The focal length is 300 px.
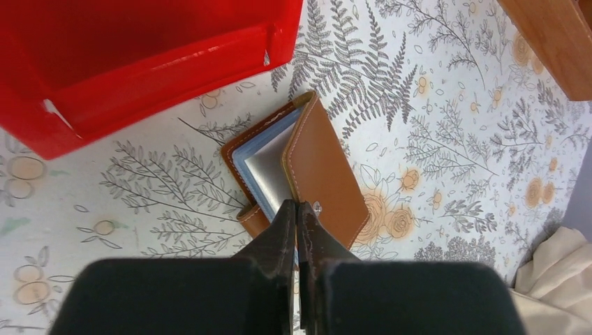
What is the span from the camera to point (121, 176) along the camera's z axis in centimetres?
15.6

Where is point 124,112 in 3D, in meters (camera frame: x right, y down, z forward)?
(-0.071, -0.024, 0.123)

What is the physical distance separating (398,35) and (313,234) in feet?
0.655

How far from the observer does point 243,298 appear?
1.26 inches

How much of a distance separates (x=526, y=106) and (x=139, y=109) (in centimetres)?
39.4

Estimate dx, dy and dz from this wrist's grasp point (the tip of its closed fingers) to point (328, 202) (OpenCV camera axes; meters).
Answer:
(0.017, -0.001, 0.015)

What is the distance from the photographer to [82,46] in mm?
140

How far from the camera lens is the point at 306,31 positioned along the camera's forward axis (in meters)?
0.196

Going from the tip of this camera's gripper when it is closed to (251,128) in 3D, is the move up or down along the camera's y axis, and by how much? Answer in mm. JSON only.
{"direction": "up", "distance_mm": 44}

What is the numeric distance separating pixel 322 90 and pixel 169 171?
11.1 cm

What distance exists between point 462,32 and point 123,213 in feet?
0.996

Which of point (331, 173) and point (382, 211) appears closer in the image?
point (331, 173)

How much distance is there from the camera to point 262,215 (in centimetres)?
19.0

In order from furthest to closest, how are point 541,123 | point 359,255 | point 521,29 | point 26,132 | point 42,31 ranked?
point 541,123 → point 521,29 → point 359,255 → point 42,31 → point 26,132

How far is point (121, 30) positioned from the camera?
0.147 m

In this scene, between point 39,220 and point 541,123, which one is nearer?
point 39,220

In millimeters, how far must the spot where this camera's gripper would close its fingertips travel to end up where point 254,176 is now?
31

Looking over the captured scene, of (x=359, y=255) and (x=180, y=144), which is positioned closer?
(x=180, y=144)

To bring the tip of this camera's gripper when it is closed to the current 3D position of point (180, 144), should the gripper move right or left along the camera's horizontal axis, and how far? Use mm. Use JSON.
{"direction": "left", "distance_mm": 65}

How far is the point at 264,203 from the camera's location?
0.170 metres

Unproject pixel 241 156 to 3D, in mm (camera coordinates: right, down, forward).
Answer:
(-30, -8, 161)

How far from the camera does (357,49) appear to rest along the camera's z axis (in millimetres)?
217

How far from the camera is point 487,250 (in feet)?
1.127

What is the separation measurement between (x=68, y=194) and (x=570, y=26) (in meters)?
0.422

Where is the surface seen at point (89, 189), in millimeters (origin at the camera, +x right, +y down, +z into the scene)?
(-105, 9, 150)

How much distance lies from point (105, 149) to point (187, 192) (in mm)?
47

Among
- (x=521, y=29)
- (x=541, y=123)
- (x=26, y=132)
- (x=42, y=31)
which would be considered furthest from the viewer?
(x=541, y=123)
